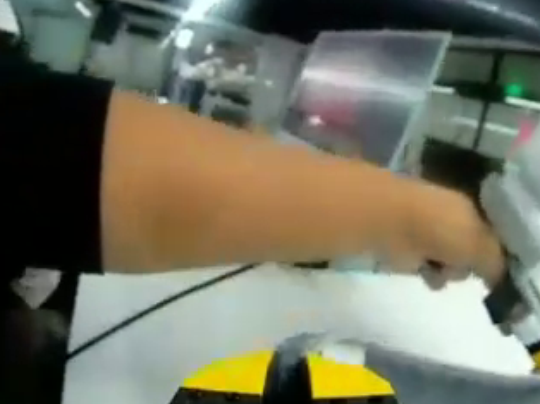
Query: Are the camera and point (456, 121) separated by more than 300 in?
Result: No
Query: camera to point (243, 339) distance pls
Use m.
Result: 0.319 m
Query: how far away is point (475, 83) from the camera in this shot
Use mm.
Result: 3342 mm
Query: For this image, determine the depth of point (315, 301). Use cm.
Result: 43.1 cm
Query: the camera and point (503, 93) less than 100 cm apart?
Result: No
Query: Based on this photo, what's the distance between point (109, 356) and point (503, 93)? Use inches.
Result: 154.4 in
